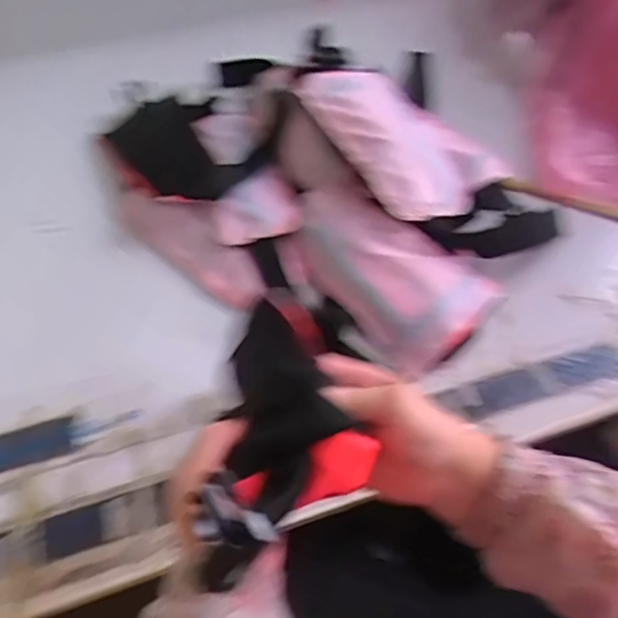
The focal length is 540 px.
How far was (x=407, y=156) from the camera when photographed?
2.048 feet

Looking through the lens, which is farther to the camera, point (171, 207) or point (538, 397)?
point (171, 207)

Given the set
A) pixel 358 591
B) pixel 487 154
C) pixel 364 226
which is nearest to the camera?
pixel 358 591

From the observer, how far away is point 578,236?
2.109 ft

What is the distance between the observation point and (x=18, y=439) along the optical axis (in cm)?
51.3

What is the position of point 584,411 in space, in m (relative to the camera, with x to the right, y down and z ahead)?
(0.267, 0.099, 0.529)

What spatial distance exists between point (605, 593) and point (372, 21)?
0.91m

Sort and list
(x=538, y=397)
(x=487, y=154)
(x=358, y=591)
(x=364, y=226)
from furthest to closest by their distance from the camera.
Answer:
1. (x=487, y=154)
2. (x=364, y=226)
3. (x=538, y=397)
4. (x=358, y=591)

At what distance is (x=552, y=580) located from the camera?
0.33m

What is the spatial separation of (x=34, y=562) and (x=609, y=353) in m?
0.59

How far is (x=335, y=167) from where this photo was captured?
2.117 feet

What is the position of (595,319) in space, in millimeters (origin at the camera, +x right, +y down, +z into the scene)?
(316, 12, 606)

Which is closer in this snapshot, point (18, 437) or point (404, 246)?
point (18, 437)

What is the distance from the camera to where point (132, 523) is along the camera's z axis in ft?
1.54

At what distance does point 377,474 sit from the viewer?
34.7cm

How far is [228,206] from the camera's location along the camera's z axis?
25.40 inches

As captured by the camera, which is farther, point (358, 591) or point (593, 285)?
point (593, 285)

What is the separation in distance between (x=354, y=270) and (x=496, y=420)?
20.9 cm

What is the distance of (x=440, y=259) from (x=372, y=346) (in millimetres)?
124

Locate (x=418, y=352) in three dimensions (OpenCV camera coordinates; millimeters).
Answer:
(112, 44, 558)

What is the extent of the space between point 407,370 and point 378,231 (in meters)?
0.16

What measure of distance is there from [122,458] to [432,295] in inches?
13.61

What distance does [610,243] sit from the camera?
0.65 metres
